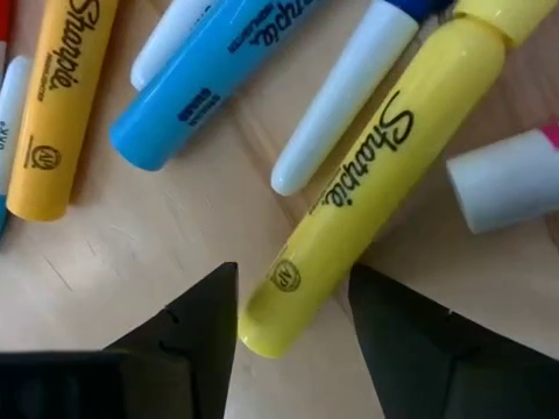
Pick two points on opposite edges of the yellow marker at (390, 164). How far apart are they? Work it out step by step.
Real span ≈ 1.4 cm
Edge pixels: (358, 140), (414, 182)
Span in the image = √((414 - 358)² + (182 - 140)²) = 70 px
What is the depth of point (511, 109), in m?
0.076
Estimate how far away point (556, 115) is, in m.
0.074
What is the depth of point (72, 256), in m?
0.123
